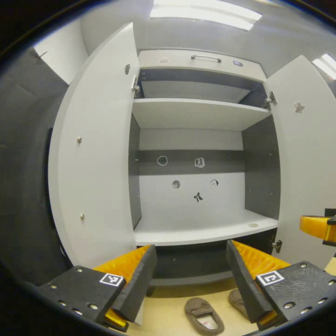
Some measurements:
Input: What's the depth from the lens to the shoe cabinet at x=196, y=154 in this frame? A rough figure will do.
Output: Around 683 millimeters.
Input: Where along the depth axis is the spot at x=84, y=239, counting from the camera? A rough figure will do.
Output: Estimated at 153 millimeters.
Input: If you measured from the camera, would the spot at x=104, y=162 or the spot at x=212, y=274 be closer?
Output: The spot at x=104, y=162 is nearer the lens.
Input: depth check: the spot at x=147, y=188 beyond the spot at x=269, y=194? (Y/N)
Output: Y.
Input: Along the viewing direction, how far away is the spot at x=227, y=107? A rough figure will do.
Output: Approximately 489 millimeters.
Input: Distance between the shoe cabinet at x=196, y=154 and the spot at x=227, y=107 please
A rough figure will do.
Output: 285 millimeters or so.
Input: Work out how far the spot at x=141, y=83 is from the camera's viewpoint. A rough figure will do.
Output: It's about 612 millimeters away.
